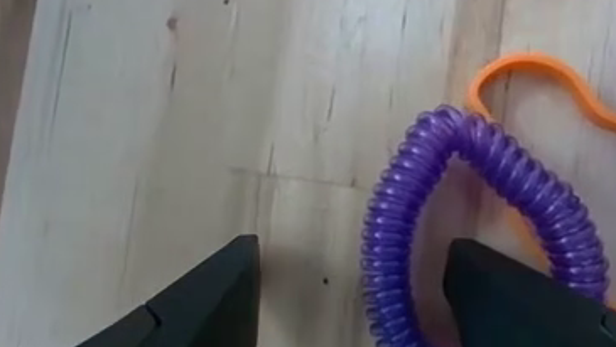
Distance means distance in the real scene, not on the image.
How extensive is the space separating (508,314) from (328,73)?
0.183 ft

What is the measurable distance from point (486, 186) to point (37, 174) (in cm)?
9.2

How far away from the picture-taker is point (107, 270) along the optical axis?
0.374 ft

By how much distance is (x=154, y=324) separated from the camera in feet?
0.229

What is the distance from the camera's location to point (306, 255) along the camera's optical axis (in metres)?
0.109

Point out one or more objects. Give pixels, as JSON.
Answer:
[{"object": "orange band", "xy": [561, 74]}]

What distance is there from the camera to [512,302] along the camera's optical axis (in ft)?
0.264

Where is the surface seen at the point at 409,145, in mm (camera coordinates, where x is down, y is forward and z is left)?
(-5, 99, -18)

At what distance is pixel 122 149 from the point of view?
114 millimetres

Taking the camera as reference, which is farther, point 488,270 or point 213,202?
point 213,202

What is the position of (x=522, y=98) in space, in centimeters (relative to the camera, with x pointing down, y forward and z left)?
(-1.4, 10.3, -4.1)

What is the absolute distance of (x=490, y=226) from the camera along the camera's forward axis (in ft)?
0.344

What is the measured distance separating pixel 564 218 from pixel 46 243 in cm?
10.2

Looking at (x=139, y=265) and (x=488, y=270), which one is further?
(x=139, y=265)

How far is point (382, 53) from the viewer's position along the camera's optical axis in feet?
0.352

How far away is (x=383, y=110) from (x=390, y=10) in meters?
0.020

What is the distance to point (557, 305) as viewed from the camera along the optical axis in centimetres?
7.6
